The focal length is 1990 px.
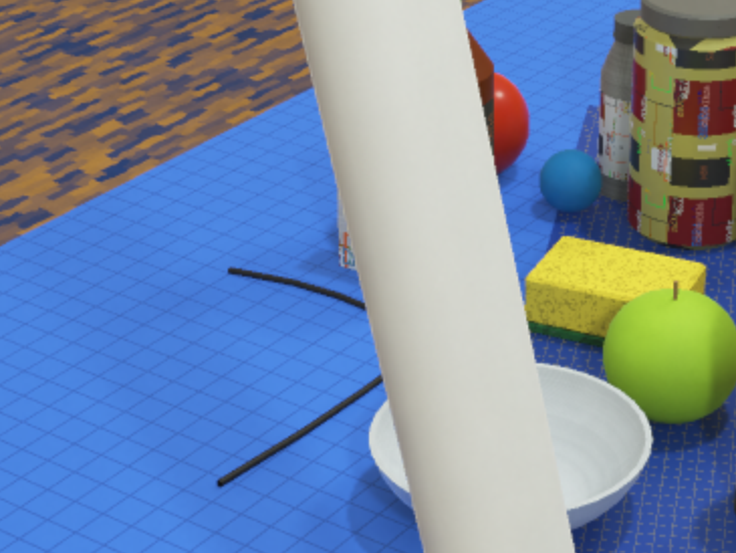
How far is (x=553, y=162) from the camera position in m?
1.235

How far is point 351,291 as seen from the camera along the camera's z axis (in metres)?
1.168

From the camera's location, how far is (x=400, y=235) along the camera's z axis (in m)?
0.562

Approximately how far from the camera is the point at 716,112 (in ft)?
3.781

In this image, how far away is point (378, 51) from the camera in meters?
0.543

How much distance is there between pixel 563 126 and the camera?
1.370 m

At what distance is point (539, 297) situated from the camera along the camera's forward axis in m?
1.106

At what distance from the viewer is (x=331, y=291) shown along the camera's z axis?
116.1 centimetres
